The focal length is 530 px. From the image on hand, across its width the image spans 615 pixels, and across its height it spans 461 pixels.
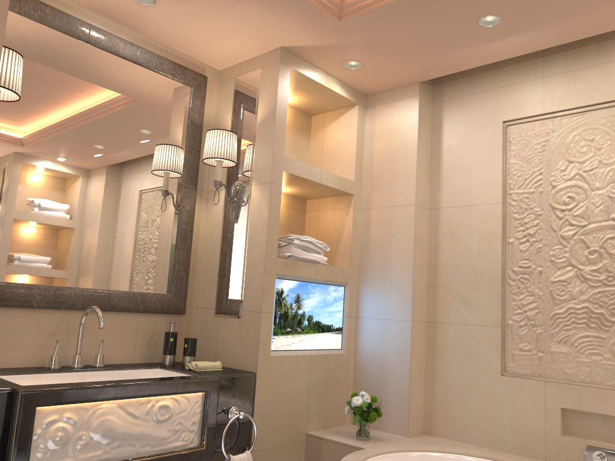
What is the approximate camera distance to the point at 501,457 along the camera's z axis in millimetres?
2481

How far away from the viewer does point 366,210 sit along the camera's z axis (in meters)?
3.17

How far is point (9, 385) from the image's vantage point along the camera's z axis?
1.75 meters

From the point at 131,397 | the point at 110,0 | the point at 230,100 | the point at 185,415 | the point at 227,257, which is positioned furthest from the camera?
the point at 230,100

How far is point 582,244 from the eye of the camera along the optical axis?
2.52 meters

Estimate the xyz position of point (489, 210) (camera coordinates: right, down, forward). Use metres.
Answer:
(0.97, -0.10, 2.82)

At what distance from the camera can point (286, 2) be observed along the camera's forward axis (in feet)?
7.72

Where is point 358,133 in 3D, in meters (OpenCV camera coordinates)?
(0.31, -0.59, 3.22)

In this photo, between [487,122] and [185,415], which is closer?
[185,415]

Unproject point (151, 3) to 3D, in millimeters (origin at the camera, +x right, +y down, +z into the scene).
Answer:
(-711, -1035, 2431)

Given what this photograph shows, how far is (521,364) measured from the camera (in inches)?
103

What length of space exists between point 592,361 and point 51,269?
2.44 metres

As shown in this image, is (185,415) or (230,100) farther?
(230,100)

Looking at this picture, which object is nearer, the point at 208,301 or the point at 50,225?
the point at 50,225

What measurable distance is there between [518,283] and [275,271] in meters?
1.23

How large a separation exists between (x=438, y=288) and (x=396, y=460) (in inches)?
37.0

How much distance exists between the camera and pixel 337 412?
2940mm

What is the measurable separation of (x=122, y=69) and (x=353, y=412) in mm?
2074

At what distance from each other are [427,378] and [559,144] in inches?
55.0

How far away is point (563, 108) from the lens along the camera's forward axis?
265 centimetres

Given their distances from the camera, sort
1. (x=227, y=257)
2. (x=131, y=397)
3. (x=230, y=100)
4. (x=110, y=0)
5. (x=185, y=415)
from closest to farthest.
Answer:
(x=131, y=397) → (x=185, y=415) → (x=110, y=0) → (x=227, y=257) → (x=230, y=100)

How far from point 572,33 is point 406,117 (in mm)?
939

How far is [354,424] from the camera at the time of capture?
2645 mm
